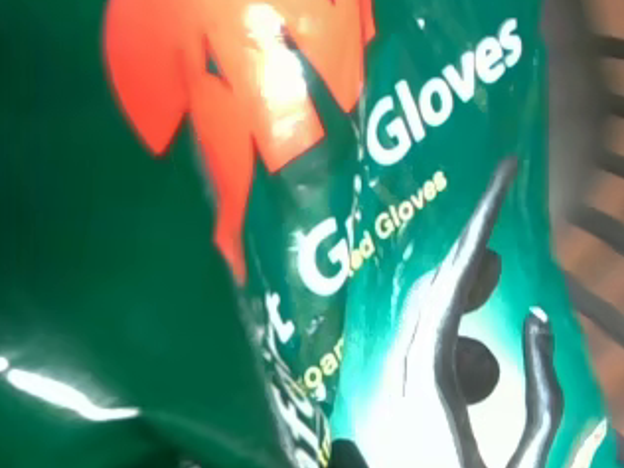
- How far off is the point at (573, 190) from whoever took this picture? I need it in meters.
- About 0.278 m
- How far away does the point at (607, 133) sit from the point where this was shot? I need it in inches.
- About 10.4 in
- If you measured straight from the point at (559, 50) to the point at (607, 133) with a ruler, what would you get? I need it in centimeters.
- About 4.7 cm
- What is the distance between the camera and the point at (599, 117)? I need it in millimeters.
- About 260 mm
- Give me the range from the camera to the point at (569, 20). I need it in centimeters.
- About 23.0 cm
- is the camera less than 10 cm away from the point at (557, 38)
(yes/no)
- No
